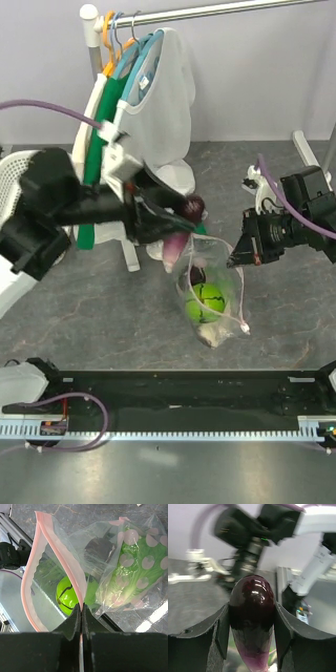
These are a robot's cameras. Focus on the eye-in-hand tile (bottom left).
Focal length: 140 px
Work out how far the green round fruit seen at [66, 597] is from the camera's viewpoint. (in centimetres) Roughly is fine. Approximately 22 centimetres.
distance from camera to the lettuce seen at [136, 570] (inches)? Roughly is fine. Approximately 9 inches.
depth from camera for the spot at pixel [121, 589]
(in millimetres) Approximately 238 millimetres.
